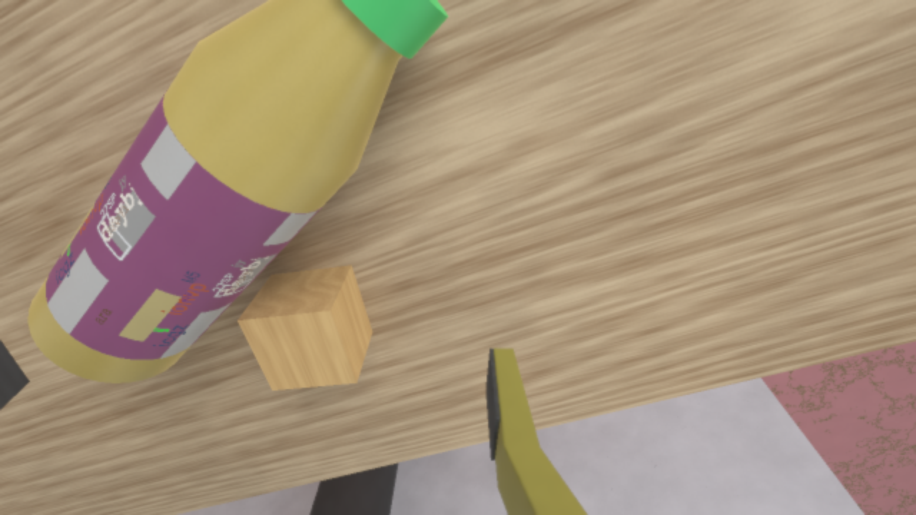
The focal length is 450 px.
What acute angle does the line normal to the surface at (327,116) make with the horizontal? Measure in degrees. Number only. 54
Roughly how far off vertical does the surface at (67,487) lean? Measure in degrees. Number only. 90
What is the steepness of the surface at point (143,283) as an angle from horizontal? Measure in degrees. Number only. 7
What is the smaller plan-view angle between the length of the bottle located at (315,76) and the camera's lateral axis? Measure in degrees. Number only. 45
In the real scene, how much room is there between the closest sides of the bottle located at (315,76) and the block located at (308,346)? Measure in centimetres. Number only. 0.5
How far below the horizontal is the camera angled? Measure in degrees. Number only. 60
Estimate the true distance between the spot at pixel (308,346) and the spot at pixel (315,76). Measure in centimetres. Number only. 9.2
